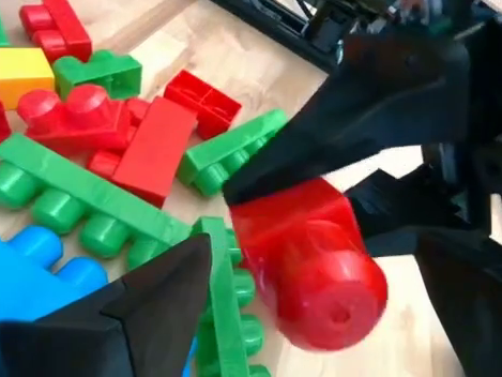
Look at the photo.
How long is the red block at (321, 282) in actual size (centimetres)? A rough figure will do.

5 centimetres

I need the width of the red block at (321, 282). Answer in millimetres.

34 millimetres

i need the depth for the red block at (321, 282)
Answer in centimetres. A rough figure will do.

9 centimetres

